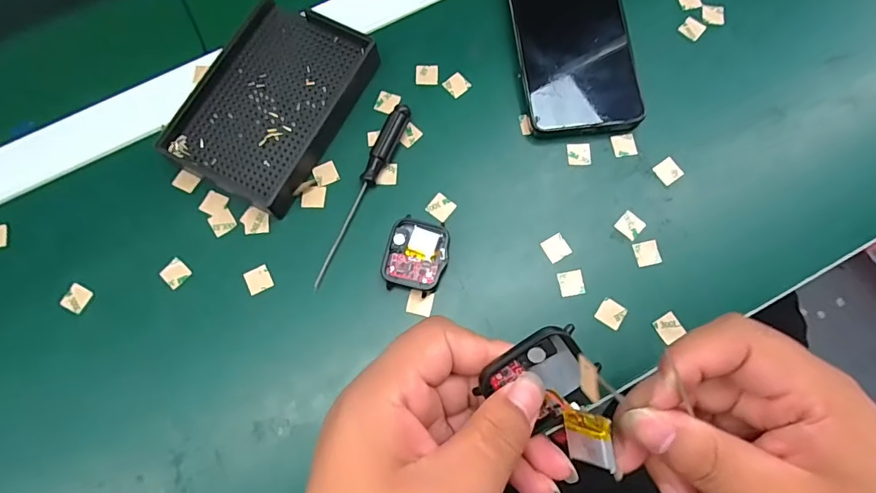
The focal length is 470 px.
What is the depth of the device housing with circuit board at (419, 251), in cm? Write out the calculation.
Edges: (410, 216), (388, 289)
Actual size across the line of sight ~ 4.9 cm
Size in pixels = sqrt((410 - 388)**2 + (289 - 216)**2) = 76 px
Distance = focal length * actual size / size in pixels = 470 * 4.9 / 76 = 30.3 cm
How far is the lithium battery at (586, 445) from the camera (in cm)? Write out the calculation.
Edges: (563, 411), (615, 472)
Actual size across the line of sight ~ 3.2 cm
Size in pixels = sqrt((615 - 563)**2 + (472 - 411)**2) = 80 px
Distance = focal length * actual size / size in pixels = 470 * 3.2 / 80 = 18.8 cm
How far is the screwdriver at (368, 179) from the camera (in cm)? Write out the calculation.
Edges: (402, 104), (316, 290)
Actual size across the line of sight ~ 13.5 cm
Size in pixels = sqrt((402 - 316)**2 + (290 - 104)**2) = 205 px
Distance = focal length * actual size / size in pixels = 470 * 13.5 / 205 = 31.0 cm
